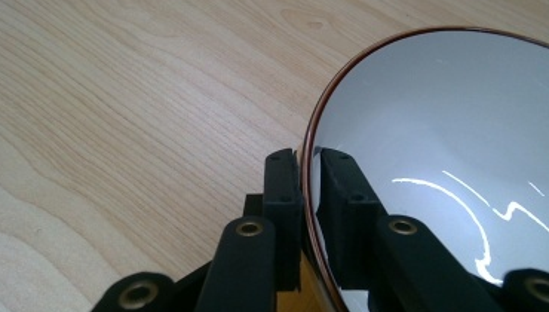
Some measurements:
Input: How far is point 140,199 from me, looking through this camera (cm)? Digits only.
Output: 14.3
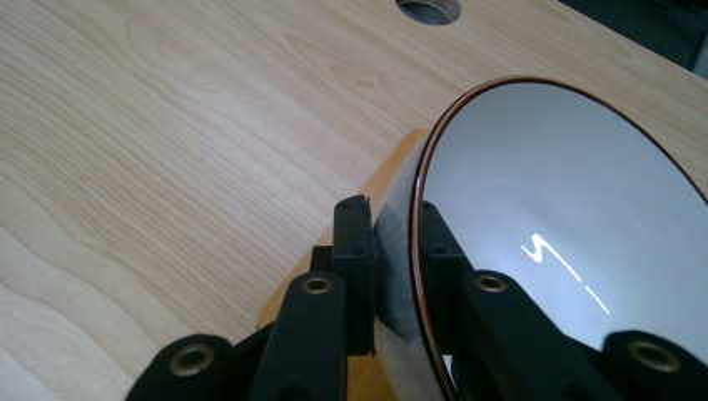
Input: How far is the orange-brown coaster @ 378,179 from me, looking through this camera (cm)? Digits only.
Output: 18.6
